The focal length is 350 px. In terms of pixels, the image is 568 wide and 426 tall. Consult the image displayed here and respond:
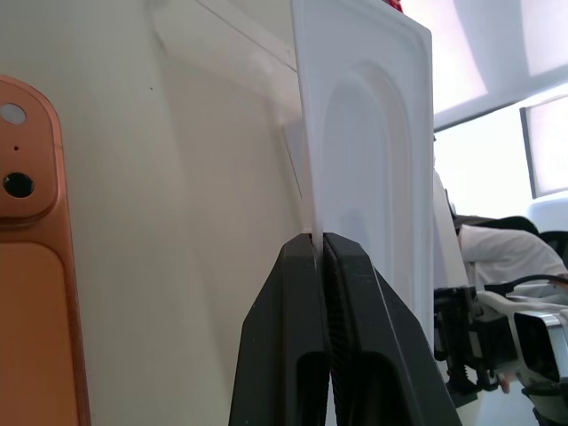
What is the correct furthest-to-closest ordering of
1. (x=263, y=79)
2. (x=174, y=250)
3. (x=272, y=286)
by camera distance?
1. (x=263, y=79)
2. (x=174, y=250)
3. (x=272, y=286)

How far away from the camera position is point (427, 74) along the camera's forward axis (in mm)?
156

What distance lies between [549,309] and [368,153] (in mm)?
196

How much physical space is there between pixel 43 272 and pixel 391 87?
141 millimetres

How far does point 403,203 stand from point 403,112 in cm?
4.0

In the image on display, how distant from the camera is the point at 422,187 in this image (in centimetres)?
16.3

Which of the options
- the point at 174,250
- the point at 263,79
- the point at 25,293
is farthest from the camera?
the point at 263,79

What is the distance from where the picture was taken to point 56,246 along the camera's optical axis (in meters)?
0.104

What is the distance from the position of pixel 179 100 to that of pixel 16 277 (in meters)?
0.110

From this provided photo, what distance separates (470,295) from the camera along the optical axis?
10.99 inches

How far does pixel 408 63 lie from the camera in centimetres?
14.8

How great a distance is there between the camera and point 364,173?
143 mm

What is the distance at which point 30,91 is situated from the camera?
10.7 cm

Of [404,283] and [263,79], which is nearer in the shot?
[404,283]

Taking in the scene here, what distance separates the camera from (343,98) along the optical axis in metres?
0.127

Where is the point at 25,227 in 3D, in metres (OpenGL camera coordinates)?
(-0.074, -0.004, -0.098)

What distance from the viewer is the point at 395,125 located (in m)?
0.150

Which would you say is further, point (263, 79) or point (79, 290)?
point (263, 79)

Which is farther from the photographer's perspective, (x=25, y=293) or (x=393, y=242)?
(x=393, y=242)

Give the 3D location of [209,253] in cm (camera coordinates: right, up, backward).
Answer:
(-3.4, -1.8, -16.1)

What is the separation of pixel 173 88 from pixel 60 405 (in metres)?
0.139

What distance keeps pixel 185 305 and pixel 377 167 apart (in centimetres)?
9.8

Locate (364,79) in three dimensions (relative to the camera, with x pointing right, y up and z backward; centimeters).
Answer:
(3.0, 5.2, -13.3)
